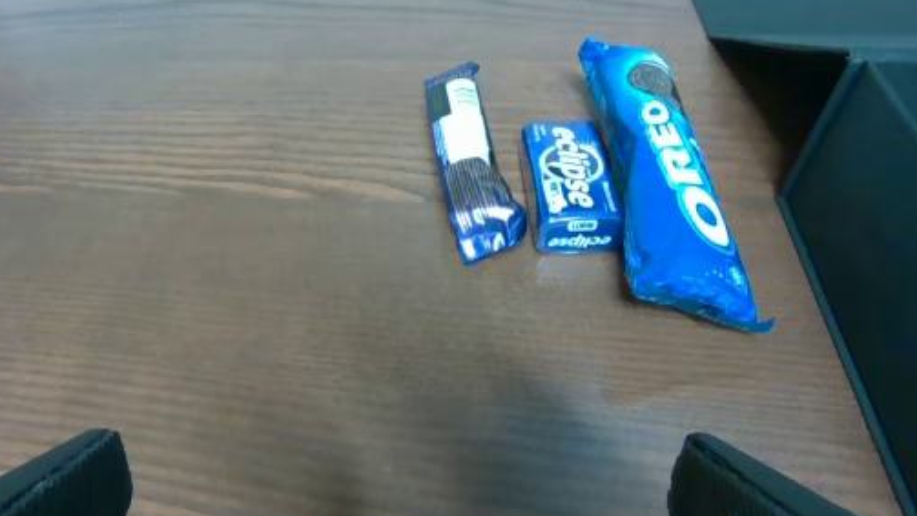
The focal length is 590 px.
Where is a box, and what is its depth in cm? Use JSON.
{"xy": [575, 205], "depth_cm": 27.4}
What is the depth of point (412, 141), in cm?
35.2
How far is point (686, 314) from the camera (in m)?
0.26
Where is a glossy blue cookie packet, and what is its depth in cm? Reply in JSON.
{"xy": [684, 261], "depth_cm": 23.3}
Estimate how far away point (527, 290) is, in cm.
27.2
